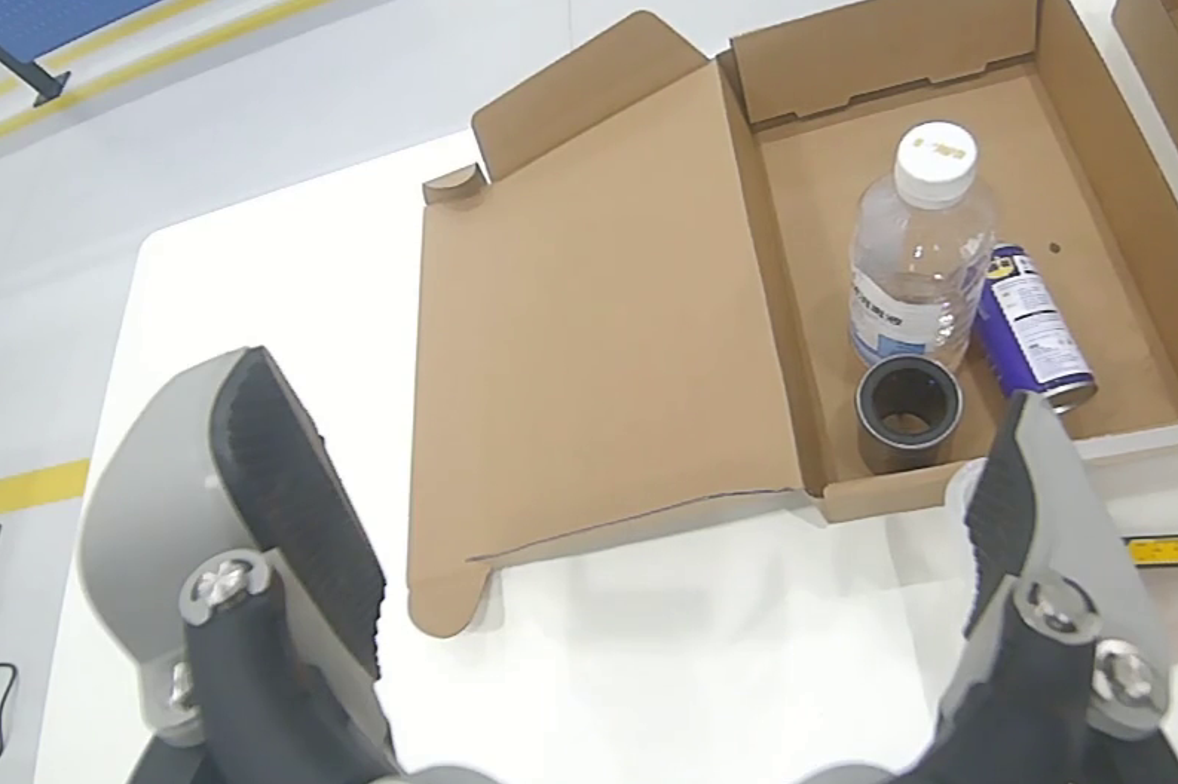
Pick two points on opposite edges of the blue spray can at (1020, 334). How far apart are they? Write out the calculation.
True size ≈ 4.3 cm
Endpoints: (985, 354), (1060, 313)
Size in pixels = √((1060 − 985)² + (354 − 313)²) = 85 px
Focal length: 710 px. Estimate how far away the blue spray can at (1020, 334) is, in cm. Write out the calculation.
Depth = focal length × true size / size in pixels = 710 × 4.3 / 85 = 35.9 cm
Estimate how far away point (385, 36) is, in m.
2.12
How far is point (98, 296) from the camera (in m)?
1.98
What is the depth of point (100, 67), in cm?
257.3
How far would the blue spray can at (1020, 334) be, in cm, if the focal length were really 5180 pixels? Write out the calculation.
Depth = focal length × true size / size in pixels = 5180 × 4.3 / 85 = 262.0 cm
